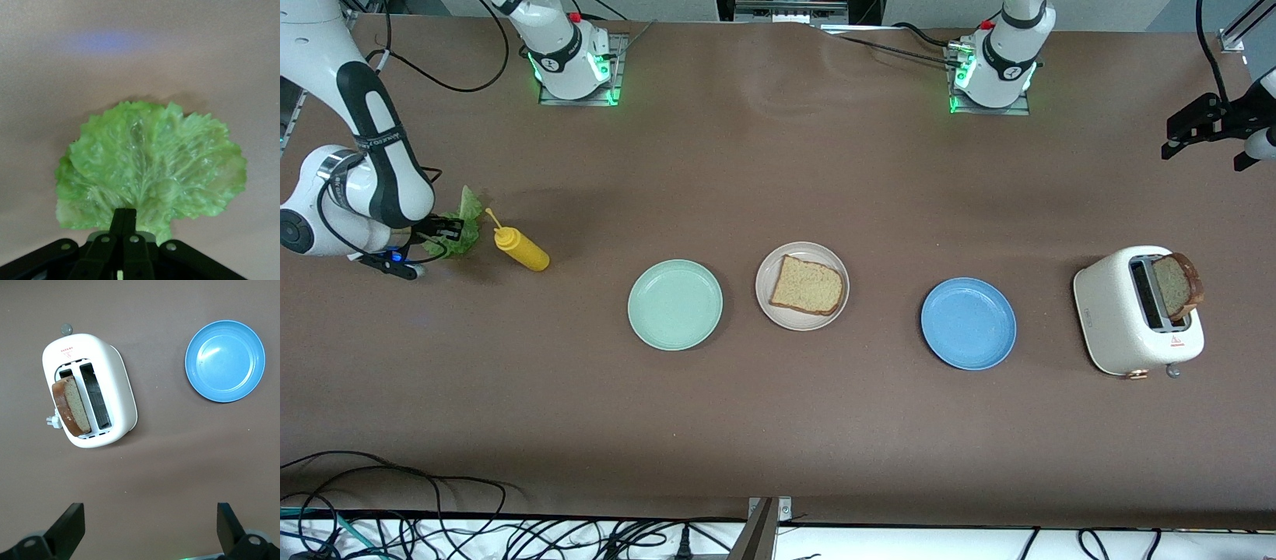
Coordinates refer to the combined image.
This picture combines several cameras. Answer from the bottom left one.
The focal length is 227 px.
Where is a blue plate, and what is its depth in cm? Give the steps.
Position in the image: (225, 360)
Opposite edges: (196, 390), (254, 332)
Span in the image = sqrt((254 - 196)**2 + (390 - 332)**2) = 82 px
Real span ~ 19.8 cm
Depth = focal length * real span / span in the image = 227 * 19.8 / 82 = 54.8 cm
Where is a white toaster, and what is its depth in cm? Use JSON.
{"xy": [114, 396], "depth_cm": 43.7}
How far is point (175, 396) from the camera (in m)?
0.594
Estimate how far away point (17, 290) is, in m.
0.561
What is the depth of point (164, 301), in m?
0.559
